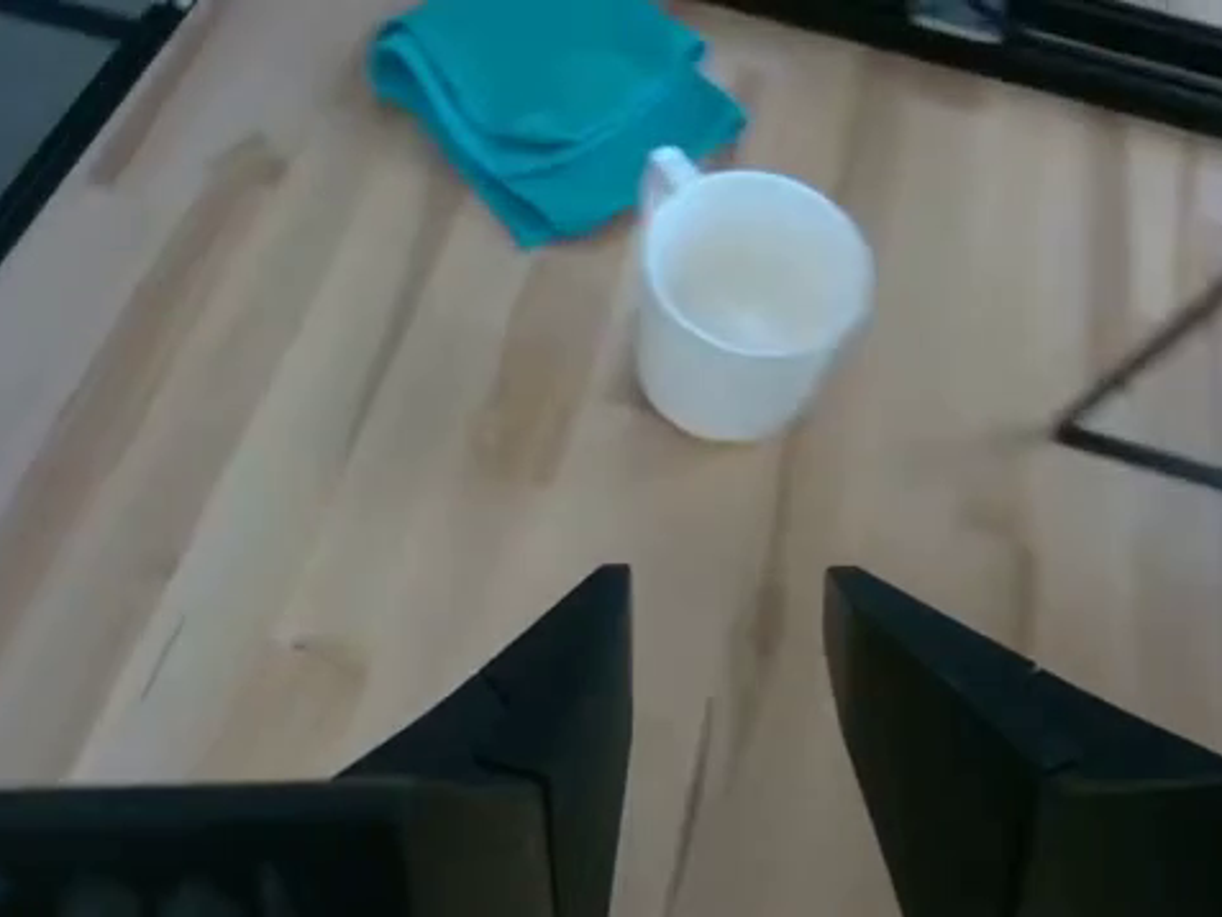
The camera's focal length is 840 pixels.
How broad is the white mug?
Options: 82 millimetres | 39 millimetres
82 millimetres

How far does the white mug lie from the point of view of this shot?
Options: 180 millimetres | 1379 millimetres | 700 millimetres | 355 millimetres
355 millimetres

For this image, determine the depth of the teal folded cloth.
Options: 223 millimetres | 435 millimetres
435 millimetres

